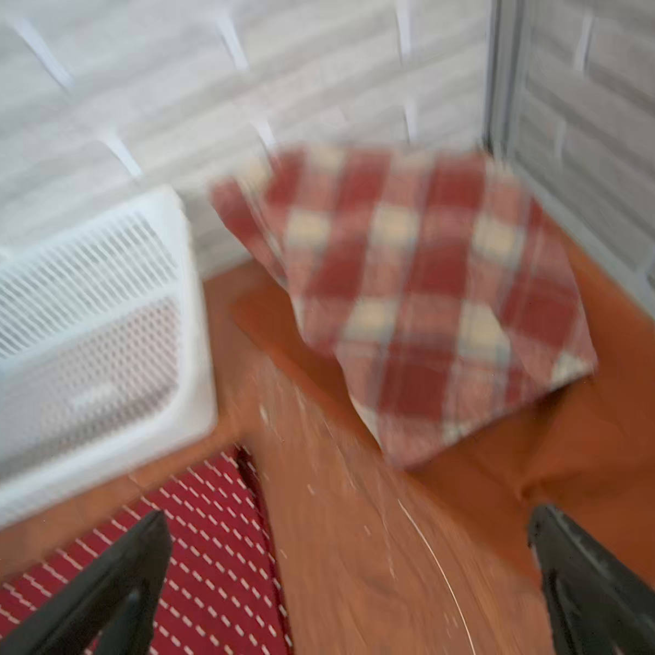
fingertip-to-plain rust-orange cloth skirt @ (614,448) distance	252 mm
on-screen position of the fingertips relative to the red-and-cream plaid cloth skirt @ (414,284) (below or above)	Below
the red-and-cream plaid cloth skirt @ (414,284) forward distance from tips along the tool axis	241 mm
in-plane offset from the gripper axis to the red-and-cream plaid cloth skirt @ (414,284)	Right by 44 mm, down by 26 mm
